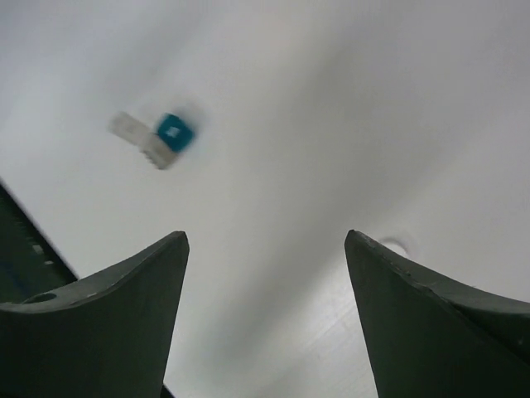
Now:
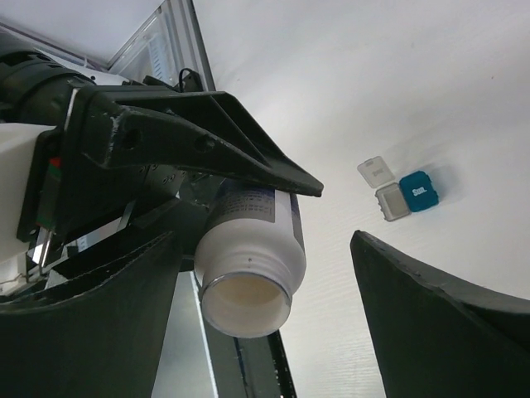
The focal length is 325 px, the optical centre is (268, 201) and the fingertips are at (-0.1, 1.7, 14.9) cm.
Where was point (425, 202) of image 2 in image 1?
[183, 140]
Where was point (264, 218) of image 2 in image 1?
out of view
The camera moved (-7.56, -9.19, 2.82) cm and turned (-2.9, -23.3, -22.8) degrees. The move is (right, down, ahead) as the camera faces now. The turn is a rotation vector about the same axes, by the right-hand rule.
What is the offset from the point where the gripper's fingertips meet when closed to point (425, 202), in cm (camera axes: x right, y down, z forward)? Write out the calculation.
Same point in image 1: (183, 140)
Lens distortion: small
Corrected for the turn = (183, 140) rotated by (2.9, 23.3, 22.8) degrees = (348, 121)
Shift in y = 121 - 202 = -81 px
Pixels from centre = 121 - 201 = -80 px
Depth = (focal length · move down - pixels from centre · move ahead) / shift = (325 · (-9.19) - (-80) · 2.82) / (-81) = (-2986.75 - (-225.6)) / (-81) = -2761.15 / (-81) = 34.1 cm
Right of the camera ≈ 16.6 cm
Down from the camera ≈ 0.2 cm
Offset = (right, down, depth) - fingertips = (16.6, 0.2, 34.1) - (-0.1, 1.7, 14.9) = (16.7, -1.5, 19.2) cm
Would the fingertips close on that exact spot? no
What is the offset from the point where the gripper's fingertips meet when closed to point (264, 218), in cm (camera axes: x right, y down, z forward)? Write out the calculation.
Same point in image 1: out of view, so can't triangulate
Depth by eye ≈ 13.9 cm
Right of the camera = (x - centre x) · depth / focal length = (264 - 268) · 13.9 / 325 = -0.2 cm
Down from the camera = (y - centre y) · depth / focal length = (218 - 201) · 13.9 / 325 = 0.7 cm
Offset = (right, down, depth) - fingertips = (-0.2, 0.7, 13.9) - (-0.1, 1.7, 14.9) = (-0.1, -1.0, -1.0) cm
Would the fingertips close on that exact spot? maybe
